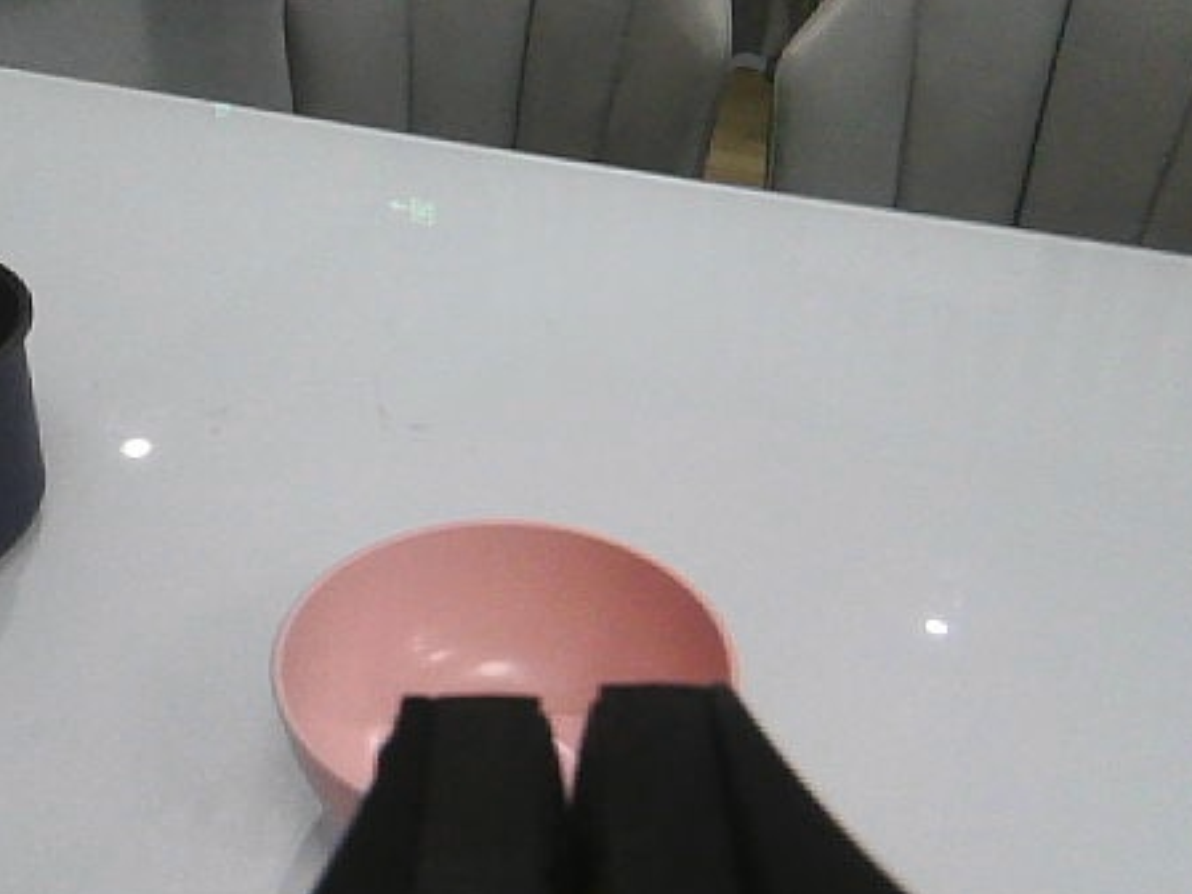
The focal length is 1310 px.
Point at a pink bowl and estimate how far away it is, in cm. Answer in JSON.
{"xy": [477, 607], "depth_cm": 43.7}
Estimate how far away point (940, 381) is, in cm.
67.2
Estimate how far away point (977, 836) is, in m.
0.41
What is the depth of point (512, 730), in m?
0.10
